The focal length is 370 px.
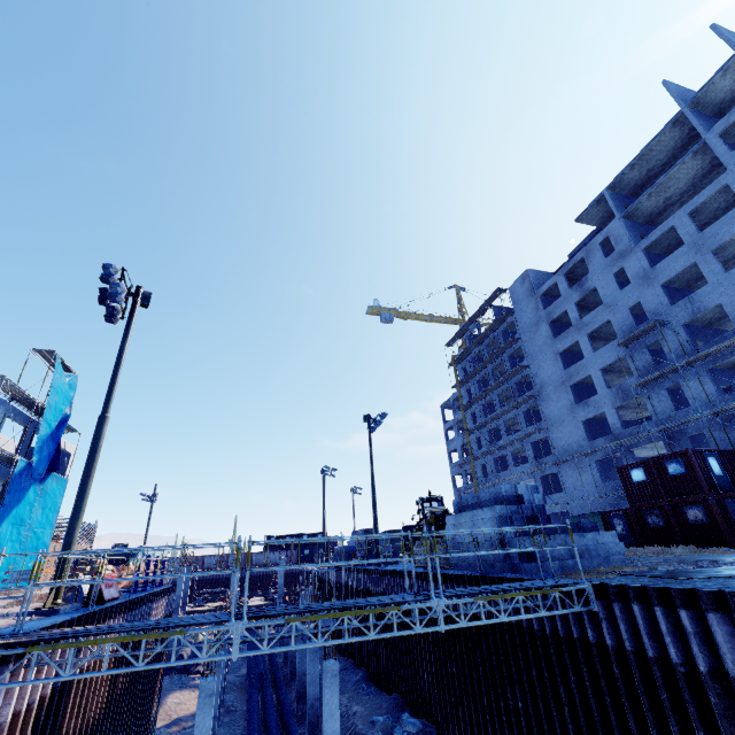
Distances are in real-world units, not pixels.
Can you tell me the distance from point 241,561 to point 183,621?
68.1 m

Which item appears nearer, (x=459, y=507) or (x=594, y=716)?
(x=594, y=716)

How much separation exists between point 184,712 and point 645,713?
2946cm

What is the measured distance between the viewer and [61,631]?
654cm

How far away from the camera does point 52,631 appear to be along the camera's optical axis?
6695mm

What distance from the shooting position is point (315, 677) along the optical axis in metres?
19.6

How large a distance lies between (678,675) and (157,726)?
99.2 ft

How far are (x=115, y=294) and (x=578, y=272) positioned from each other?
44.8 m

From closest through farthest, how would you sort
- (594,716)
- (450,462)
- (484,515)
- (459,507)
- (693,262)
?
(594,716) < (484,515) < (459,507) < (693,262) < (450,462)

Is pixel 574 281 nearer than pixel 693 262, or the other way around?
pixel 693 262

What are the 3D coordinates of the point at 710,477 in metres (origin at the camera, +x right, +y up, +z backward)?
(19.27, -6.16, -20.66)

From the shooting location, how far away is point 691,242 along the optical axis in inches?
1144

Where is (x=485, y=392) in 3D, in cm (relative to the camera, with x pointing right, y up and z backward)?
(1643, -345, -5128)

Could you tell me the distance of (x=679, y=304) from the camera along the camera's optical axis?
29609mm

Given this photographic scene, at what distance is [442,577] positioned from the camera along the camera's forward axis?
1556cm

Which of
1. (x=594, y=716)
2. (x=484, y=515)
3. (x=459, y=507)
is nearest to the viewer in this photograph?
(x=594, y=716)

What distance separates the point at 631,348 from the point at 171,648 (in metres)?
38.6

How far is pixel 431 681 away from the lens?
15.9m

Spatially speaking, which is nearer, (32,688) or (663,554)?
(32,688)

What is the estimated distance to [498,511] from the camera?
44.9 feet

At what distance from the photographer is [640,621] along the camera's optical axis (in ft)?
25.2

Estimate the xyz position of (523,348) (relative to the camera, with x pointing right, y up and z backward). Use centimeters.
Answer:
(1994, 243, -4709)

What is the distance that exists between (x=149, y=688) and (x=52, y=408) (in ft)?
68.0
